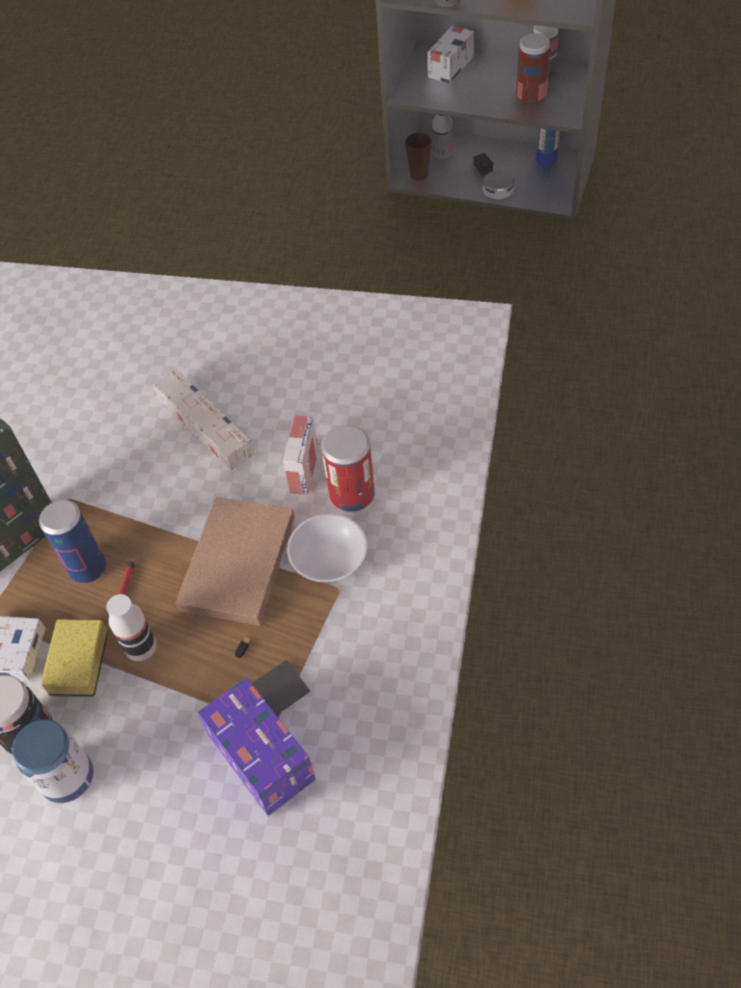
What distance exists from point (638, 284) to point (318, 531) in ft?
4.984

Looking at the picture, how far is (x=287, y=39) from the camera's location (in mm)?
3366

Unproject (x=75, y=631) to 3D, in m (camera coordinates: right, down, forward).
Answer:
(-0.384, 0.179, 1.362)

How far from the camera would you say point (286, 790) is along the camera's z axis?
48.13 inches

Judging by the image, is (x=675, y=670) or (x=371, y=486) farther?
(x=675, y=670)

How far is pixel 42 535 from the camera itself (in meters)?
1.485

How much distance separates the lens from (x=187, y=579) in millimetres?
1409

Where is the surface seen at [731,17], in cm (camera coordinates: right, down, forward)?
(113.4, -149.4, 328.1)

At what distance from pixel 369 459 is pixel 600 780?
0.876 metres

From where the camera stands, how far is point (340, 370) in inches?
64.59

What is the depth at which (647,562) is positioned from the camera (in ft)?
7.145

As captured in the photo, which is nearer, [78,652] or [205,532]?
[78,652]

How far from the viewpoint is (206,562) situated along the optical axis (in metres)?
1.423

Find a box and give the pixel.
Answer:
[204, 419]

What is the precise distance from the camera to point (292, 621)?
4.554 feet

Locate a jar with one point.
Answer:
(52,760)

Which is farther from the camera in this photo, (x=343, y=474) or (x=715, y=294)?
(x=715, y=294)

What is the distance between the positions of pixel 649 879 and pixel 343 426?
3.299 feet

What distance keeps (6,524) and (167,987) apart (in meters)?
0.630
